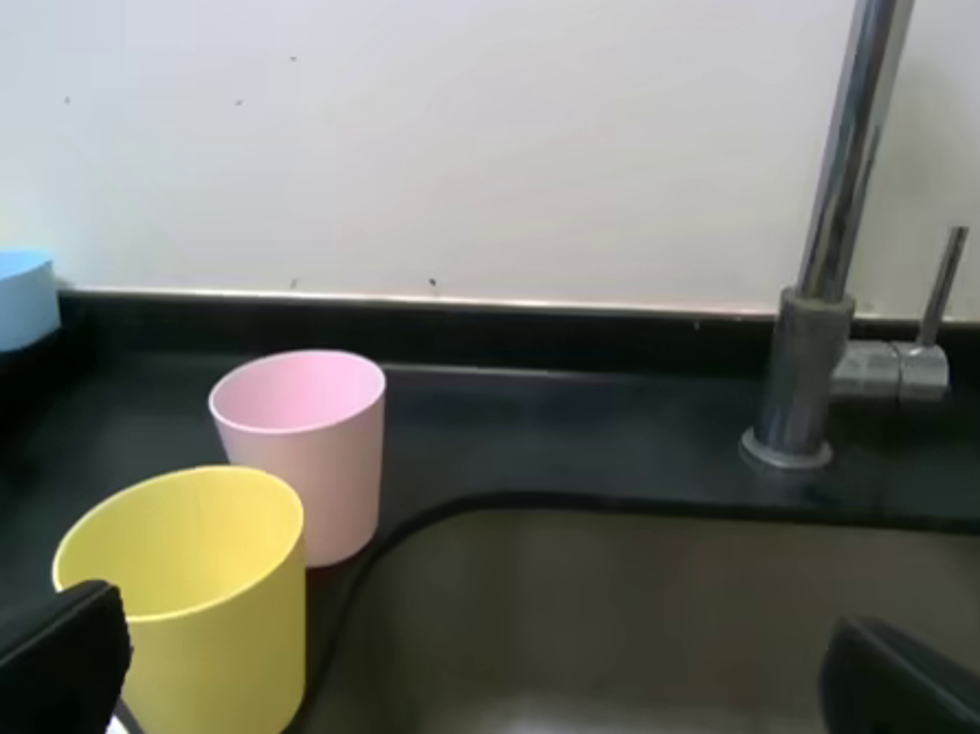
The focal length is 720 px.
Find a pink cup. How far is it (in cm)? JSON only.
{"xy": [297, 401], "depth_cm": 35.2}
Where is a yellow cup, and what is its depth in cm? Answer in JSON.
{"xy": [192, 539], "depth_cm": 26.9}
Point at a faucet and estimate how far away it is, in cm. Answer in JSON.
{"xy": [825, 365], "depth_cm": 37.4}
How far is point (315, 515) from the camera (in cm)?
31.8
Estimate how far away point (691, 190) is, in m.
0.46
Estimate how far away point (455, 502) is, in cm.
38.0
